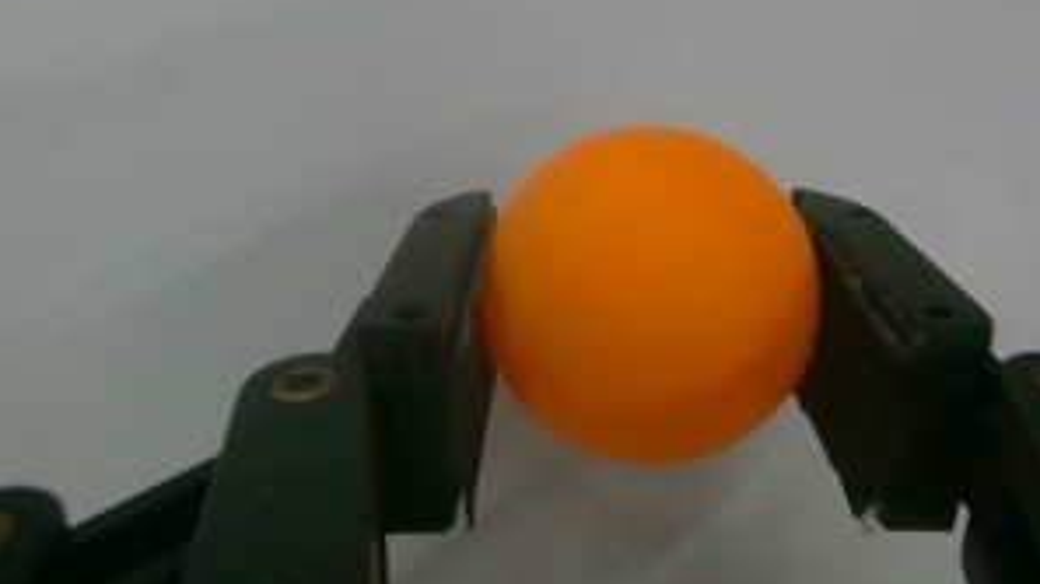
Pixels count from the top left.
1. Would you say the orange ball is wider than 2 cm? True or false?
true
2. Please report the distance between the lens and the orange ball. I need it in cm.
6.9 cm.
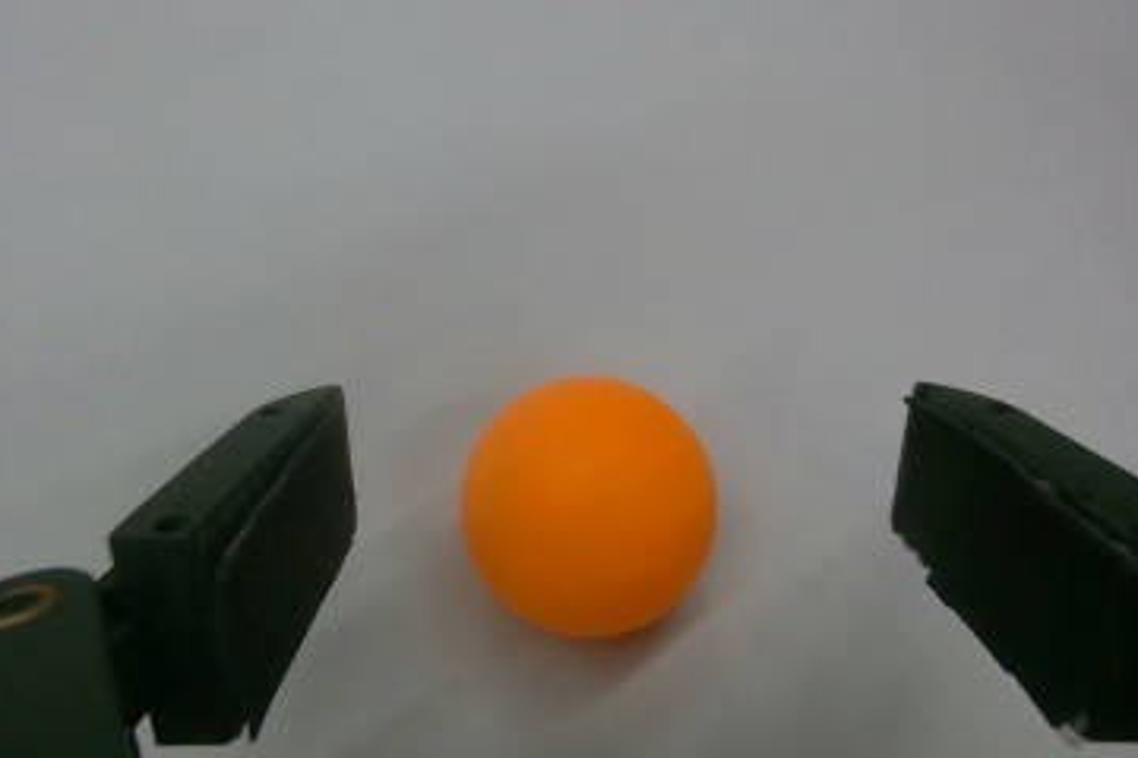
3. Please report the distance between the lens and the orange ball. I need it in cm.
9.5 cm.
